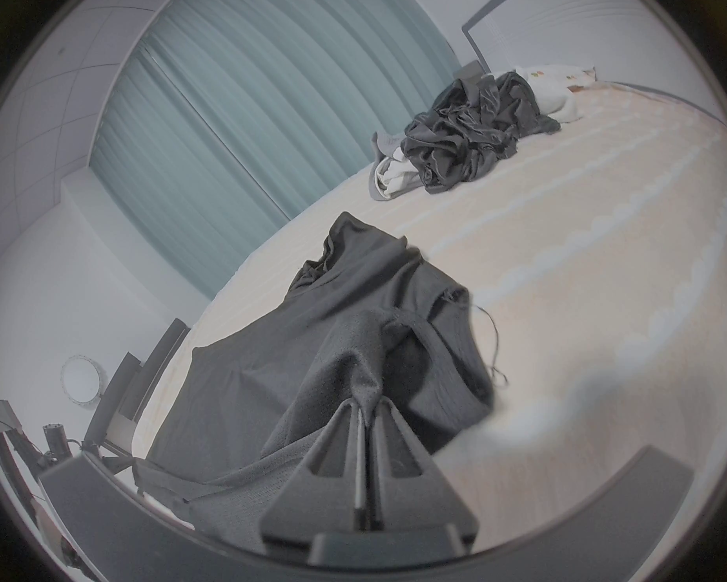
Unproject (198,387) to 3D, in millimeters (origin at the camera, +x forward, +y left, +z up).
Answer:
(273, 289, -169)

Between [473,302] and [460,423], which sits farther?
[473,302]

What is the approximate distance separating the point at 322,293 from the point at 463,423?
178 mm

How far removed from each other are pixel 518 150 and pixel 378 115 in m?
1.346

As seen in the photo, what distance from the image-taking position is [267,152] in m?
1.267

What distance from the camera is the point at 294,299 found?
261mm

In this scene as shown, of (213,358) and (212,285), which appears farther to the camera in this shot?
(212,285)

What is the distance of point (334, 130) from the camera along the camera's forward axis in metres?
1.191

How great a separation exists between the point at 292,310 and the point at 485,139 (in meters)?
0.358

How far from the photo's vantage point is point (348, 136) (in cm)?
121.3

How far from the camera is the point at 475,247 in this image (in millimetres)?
152

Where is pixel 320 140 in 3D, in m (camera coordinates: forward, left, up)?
(1.229, 0.300, 1.067)

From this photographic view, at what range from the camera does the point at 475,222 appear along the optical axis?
6.80 inches

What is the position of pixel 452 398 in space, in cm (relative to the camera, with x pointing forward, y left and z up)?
(8.6, -4.3, -5.1)

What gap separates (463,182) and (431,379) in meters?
0.262

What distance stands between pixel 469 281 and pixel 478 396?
8.0 centimetres

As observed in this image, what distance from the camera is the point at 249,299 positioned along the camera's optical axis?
0.467 metres

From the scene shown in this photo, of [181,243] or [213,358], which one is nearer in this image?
[213,358]

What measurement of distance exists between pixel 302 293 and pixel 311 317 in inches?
2.73

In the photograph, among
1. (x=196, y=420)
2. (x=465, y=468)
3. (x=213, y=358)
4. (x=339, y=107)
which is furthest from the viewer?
(x=339, y=107)

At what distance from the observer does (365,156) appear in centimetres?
130.4

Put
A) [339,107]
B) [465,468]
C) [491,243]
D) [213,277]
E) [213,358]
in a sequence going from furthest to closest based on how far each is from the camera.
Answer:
[213,277] > [339,107] > [213,358] > [491,243] > [465,468]

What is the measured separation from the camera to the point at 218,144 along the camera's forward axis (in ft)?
3.883
